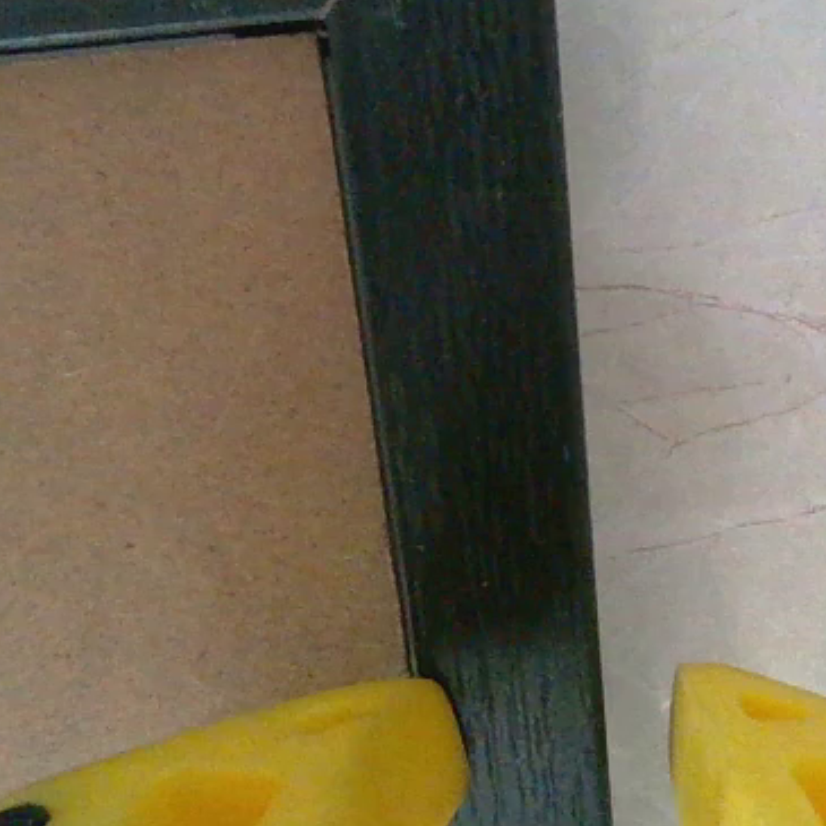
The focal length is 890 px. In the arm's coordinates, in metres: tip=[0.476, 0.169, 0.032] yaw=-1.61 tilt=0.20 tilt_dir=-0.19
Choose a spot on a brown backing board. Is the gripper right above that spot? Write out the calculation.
Brown backing board: at (96, 514)
Spot straight below the gripper: (528, 704)
Error right in the picture ≈ -0.048 m
Error up in the picture ≈ 0.018 m
Picture right, in the arm's axes = (cos(yaw), sin(yaw)) = (cos(-1.61), sin(-1.61)) = (-0.039, -0.999)
Picture up, in the arm's axes = (-sin(yaw), cos(yaw)) = (0.999, -0.039)
Move = error right × picture right + error up × picture up = -0.048 × (-0.039, -0.999) + 0.018 × (0.999, -0.039) = (0.020, 0.047) m
Goal = tip + move = (0.476, 0.169) + (0.020, 0.047) = (0.496, 0.216) m
Length of the move = √(0.020² + 0.047²) = 0.051 m
Lined up (within 0.02 m)? 0.051 ≥ 0.02, so no
